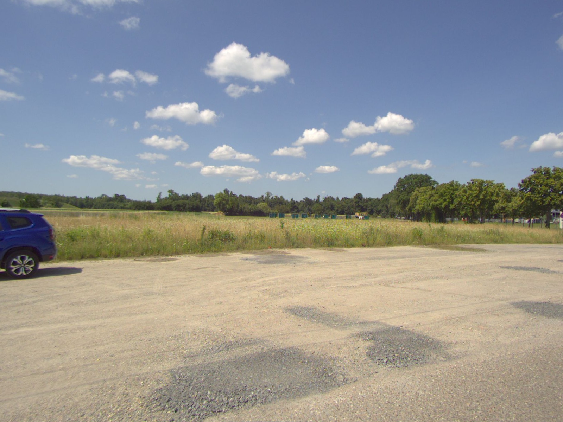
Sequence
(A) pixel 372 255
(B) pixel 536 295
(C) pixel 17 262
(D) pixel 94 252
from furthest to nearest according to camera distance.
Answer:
(A) pixel 372 255
(D) pixel 94 252
(C) pixel 17 262
(B) pixel 536 295

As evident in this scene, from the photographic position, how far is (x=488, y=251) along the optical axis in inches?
678

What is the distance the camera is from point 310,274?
9.73 meters

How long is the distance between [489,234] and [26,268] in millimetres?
29853

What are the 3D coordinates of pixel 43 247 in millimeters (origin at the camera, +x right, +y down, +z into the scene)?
(-6045, 884, 8592)

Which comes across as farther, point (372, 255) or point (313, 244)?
point (313, 244)

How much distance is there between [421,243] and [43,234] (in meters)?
20.0

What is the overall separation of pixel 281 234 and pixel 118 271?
10.2 meters

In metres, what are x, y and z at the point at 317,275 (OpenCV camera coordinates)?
(0.97, 1.68, 9.40)

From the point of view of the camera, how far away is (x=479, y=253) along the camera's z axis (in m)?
16.4

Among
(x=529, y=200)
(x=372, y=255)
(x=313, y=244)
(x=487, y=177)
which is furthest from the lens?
(x=487, y=177)

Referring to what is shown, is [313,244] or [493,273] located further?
[313,244]

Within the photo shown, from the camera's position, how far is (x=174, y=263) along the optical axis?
1096cm

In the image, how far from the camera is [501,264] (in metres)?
12.1

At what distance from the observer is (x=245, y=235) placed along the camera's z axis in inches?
698

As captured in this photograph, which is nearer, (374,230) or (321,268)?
(321,268)

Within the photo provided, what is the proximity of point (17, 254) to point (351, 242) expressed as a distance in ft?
51.3

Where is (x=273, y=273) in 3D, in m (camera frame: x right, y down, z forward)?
(-0.22, 1.70, 9.69)

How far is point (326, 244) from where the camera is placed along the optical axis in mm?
18865

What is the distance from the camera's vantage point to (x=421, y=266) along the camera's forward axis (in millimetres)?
11427

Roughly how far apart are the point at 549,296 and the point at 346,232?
13716 millimetres

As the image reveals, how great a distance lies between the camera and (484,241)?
83.2 feet

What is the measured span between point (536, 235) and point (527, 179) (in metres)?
30.4
